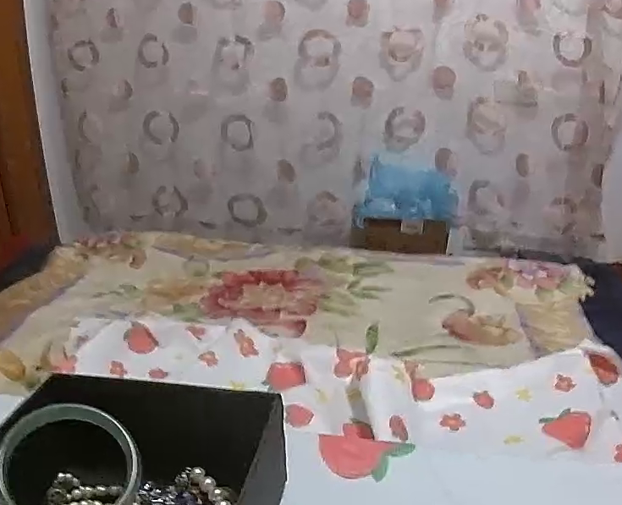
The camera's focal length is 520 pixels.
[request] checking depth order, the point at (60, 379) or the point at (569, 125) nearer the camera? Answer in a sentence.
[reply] The point at (60, 379) is nearer.
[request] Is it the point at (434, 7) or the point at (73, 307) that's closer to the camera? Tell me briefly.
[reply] The point at (73, 307), I think.
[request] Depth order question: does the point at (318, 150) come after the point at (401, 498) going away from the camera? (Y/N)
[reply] Y
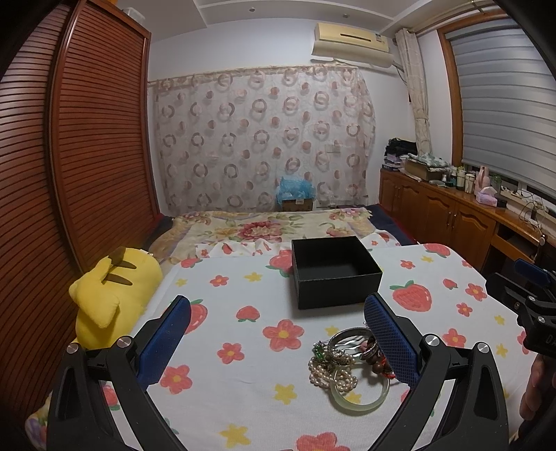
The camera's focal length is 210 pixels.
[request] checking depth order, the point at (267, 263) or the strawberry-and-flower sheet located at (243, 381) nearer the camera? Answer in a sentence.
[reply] The strawberry-and-flower sheet located at (243, 381) is nearer.
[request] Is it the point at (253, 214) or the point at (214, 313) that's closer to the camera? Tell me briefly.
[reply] The point at (214, 313), I think.
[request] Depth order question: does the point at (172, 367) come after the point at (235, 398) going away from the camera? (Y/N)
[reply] Y
